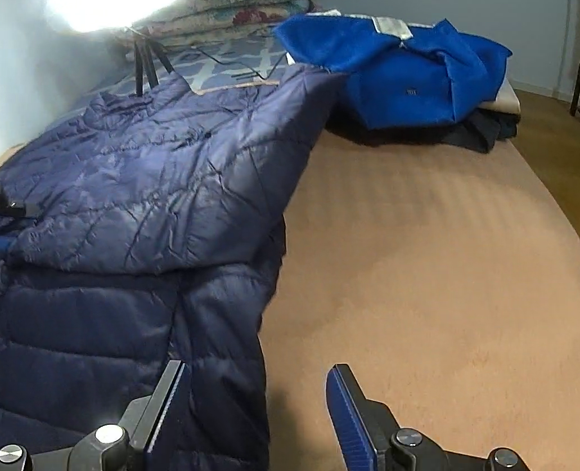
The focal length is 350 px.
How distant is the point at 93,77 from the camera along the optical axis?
91.4 centimetres

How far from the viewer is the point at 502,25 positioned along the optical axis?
127.1cm

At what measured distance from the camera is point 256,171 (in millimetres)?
276

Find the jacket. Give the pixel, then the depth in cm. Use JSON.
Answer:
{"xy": [117, 225], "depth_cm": 29.2}

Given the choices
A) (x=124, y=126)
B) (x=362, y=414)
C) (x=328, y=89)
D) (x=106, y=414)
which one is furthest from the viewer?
(x=124, y=126)

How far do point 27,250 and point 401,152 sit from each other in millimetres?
416

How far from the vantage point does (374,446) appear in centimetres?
7.2

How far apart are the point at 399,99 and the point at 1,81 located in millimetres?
821

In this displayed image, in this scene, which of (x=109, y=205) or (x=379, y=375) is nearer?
(x=379, y=375)

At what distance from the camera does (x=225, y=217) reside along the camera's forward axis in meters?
0.265

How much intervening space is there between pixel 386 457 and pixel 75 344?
23.2 centimetres

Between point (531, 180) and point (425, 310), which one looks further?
point (531, 180)

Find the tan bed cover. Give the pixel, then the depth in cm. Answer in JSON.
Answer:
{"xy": [449, 281], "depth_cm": 24.3}

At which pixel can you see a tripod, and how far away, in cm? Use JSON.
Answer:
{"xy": [140, 65], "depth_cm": 57.4}

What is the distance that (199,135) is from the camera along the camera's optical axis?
39.4 cm

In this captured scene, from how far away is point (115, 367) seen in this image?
19.9 centimetres

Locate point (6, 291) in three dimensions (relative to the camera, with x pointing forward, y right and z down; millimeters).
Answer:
(245, -266, 45)

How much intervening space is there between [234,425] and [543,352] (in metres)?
0.215

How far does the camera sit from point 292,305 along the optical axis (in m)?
0.243

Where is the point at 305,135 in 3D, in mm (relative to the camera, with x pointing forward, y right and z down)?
(303, 15, -90)
